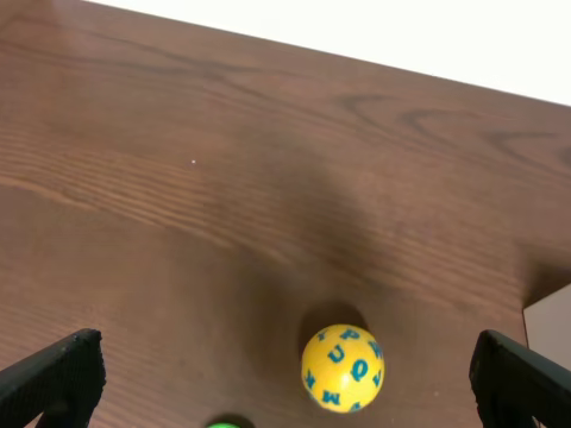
Prompt: What distance separates the spot at pixel (129, 233) from the camera? Round it.
Response: 40 centimeters

Prompt: What distance separates the spot at pixel (437, 251) from the camera? Round it.
Response: 41 centimeters

Prompt: What distance separates the spot at pixel (252, 20) from the camera? Round it.
Response: 57 centimeters

